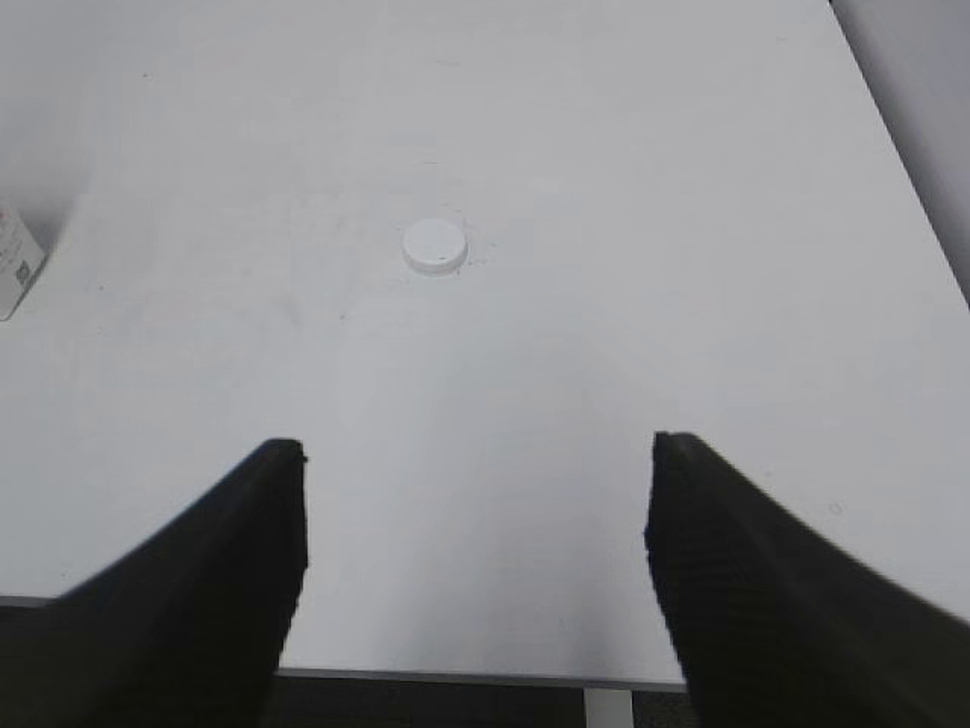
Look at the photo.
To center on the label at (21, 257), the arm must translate left.
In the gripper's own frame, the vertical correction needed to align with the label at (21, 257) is 6.6 cm down.
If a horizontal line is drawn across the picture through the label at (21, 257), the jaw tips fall below it.
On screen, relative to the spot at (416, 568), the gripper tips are higher.
